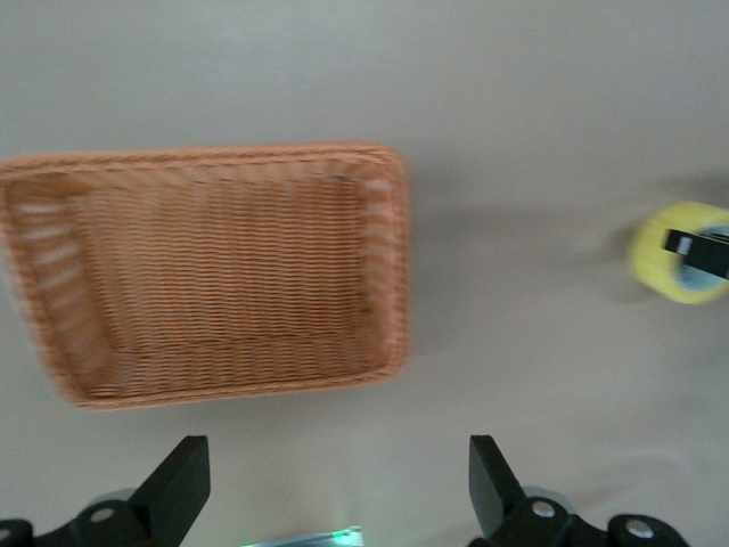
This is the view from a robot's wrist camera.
(1) Find out if the spot at pixel (252, 260) is farther than 8 inches from the camera
Return a boolean.
Solution: True
(2) Depth check: which is nearer the camera, the spot at pixel (213, 362) or the spot at pixel (91, 130)?
Solution: The spot at pixel (91, 130)
(3) what depth is the spot at pixel (662, 65) at
Solution: 17.7 inches
